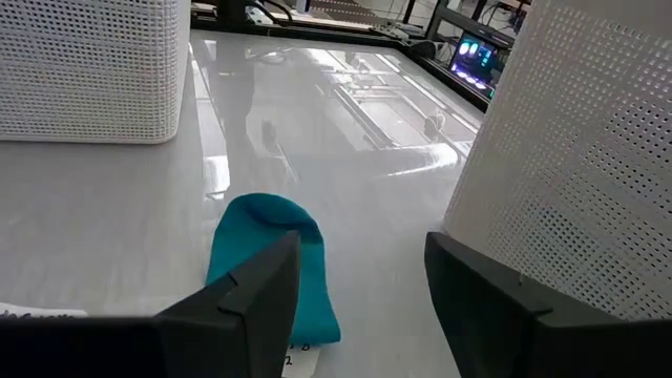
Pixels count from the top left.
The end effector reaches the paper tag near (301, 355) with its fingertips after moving 29 millimeters left, 106 millimeters down and 57 millimeters forward.
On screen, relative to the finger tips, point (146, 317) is lower.
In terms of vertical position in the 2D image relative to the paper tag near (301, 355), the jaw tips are further up.
